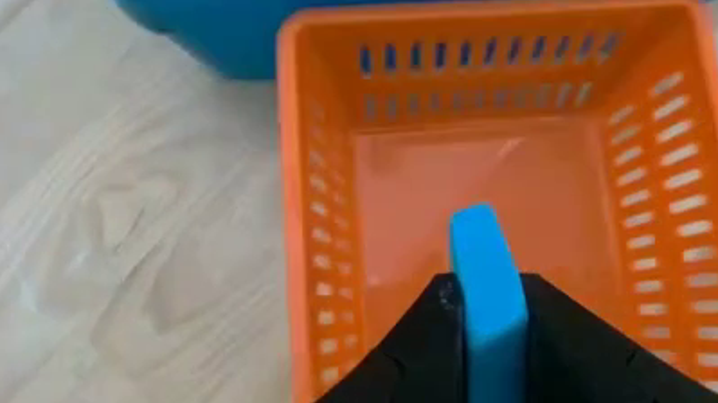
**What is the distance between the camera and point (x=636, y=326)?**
179 mm

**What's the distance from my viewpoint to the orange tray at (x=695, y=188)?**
147 mm

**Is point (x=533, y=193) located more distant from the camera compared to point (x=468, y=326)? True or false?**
true

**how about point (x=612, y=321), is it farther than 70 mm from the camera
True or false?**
true

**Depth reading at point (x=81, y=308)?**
197 mm

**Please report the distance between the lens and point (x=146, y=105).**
208 mm

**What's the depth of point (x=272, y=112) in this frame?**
205 mm

